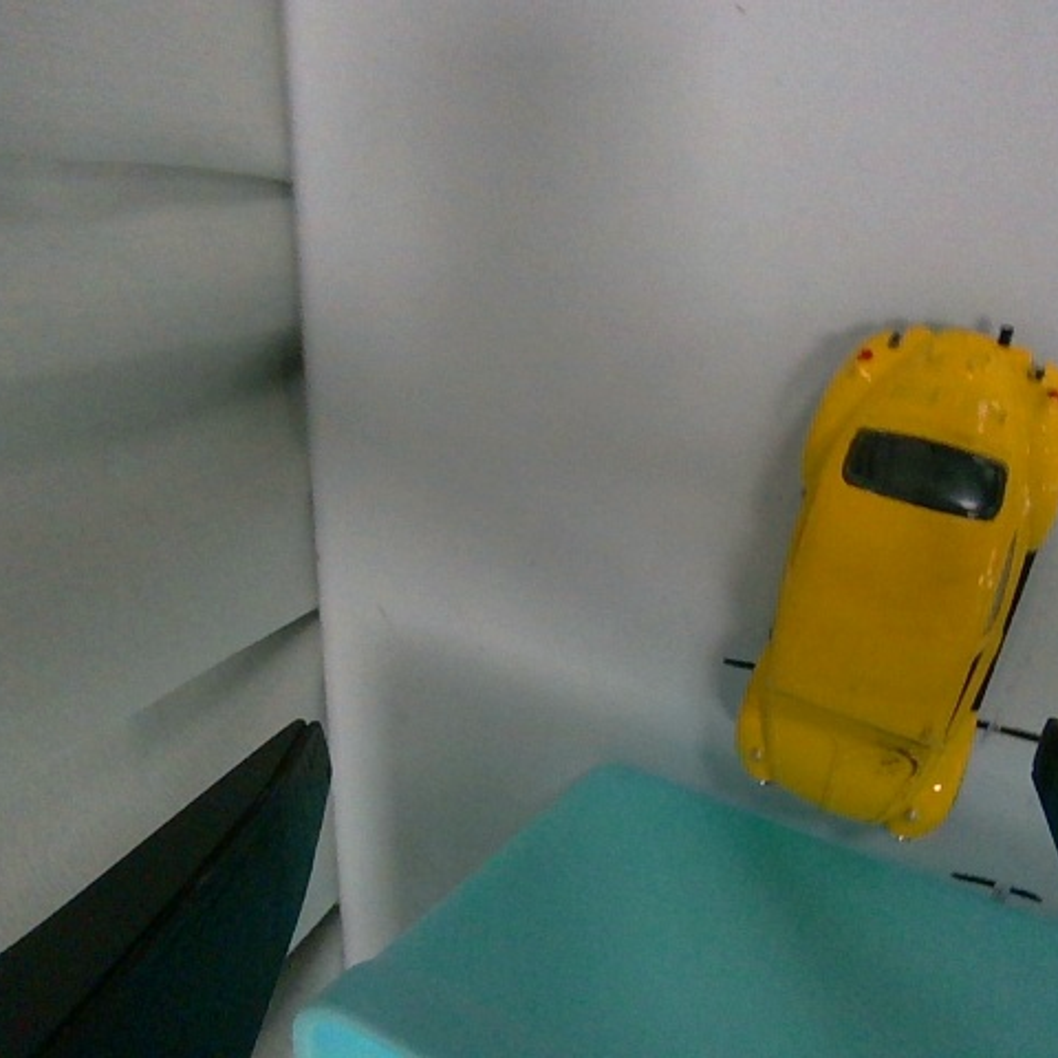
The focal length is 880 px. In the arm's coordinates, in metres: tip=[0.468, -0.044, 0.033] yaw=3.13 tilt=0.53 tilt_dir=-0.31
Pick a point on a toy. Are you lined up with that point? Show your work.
Toy: pixel (909, 569)
Spot straight below the gripper: (828, 537)
Error right in the picture ≈ 0.015 m
Error up in the picture ≈ -0.003 m
Picture right, in the arm's axes = (cos(yaw), sin(yaw)) = (cos(3.13), sin(3.13)) = (-1.000, 0.012)
Picture up, in the arm's axes = (-sin(yaw), cos(yaw)) = (-0.012, -1.000)
Move = error right * picture right + error up * picture up = 0.015 * (-1.000, 0.012) + (-0.003) * (-0.012, -1.000) = (-0.015, 0.003) m
New position = tip + move = (0.468, -0.044) + (-0.015, 0.003) = (0.453, -0.041) m
Length of the move = sqrt((-0.015)^2 + 0.003^2) = 0.015 m
Lined up (within 0.02 m)? 0.015 < 0.02, so yes
